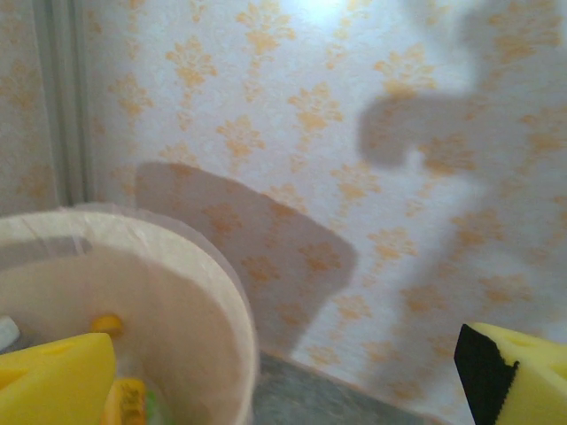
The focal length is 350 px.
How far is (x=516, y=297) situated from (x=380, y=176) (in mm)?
226

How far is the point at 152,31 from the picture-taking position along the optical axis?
0.368 m

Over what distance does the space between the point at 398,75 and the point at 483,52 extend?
0.233 ft

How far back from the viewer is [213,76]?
1.235ft

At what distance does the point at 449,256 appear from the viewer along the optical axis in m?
0.410

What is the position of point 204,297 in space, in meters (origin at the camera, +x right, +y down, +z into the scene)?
(-0.069, 0.077, 0.319)

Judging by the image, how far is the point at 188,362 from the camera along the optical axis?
1.216 feet

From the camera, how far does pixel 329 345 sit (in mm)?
547

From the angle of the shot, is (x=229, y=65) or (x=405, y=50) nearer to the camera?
(x=405, y=50)

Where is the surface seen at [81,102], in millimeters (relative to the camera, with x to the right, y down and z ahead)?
(-243, -137, 425)

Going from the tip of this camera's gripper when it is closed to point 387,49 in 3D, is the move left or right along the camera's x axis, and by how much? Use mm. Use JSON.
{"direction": "right", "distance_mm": 98}

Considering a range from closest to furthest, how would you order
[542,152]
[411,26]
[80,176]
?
[411,26], [542,152], [80,176]

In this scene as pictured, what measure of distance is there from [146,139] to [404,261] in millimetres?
360

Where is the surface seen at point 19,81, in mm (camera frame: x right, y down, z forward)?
(-278, -140, 368)

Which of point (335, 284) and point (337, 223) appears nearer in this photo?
point (337, 223)

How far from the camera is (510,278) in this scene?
40.3 cm

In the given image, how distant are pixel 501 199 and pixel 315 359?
374mm

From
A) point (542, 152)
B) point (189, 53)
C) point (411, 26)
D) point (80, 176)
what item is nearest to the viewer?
point (411, 26)

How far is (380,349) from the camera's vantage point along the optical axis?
1.707 ft

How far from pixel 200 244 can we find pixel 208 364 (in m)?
0.120

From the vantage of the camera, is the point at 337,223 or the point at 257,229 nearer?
the point at 337,223

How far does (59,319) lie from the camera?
1.158 feet

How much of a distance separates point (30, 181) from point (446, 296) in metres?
0.545

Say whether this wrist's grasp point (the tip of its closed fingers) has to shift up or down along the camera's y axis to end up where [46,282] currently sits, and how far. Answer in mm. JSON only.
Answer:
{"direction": "down", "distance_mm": 32}

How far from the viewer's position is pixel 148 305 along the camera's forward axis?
36.8cm

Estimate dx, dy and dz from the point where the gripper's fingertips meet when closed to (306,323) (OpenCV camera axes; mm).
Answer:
(40, 135, 443)

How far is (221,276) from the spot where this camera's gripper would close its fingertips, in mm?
210
